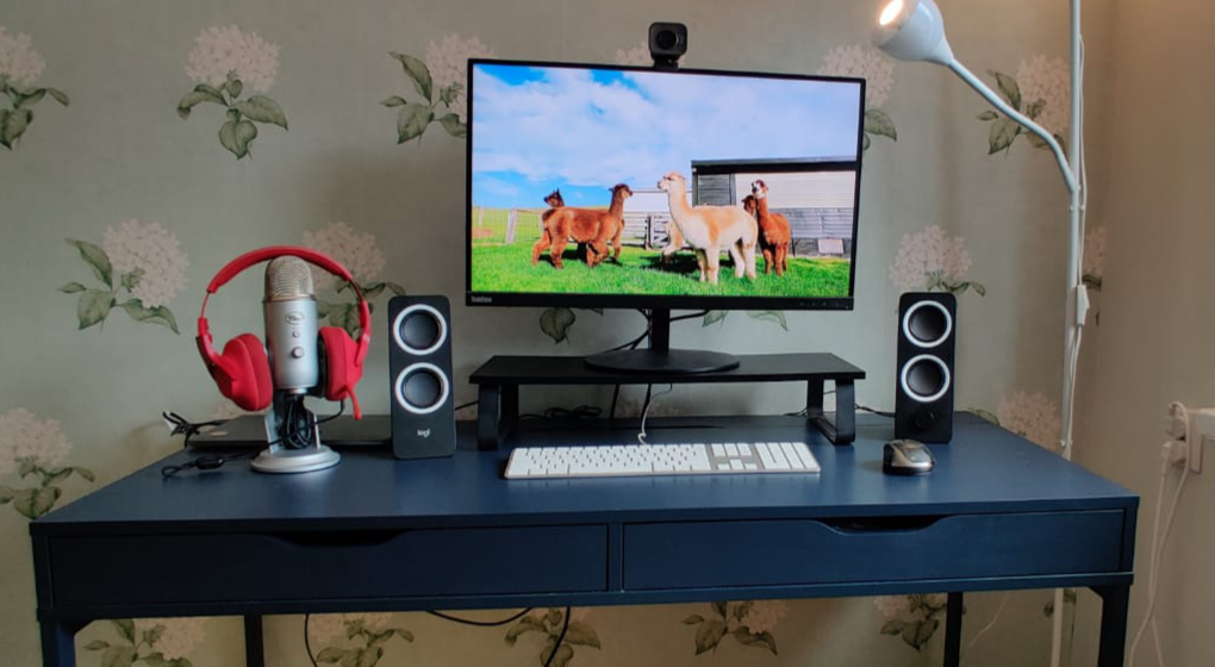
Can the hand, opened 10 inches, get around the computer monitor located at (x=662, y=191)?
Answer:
Nope.
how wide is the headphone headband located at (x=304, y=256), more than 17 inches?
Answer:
Nope.
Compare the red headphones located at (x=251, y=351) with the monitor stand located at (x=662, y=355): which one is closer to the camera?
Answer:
The red headphones.
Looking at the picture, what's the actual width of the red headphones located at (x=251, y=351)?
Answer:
9.1 inches.
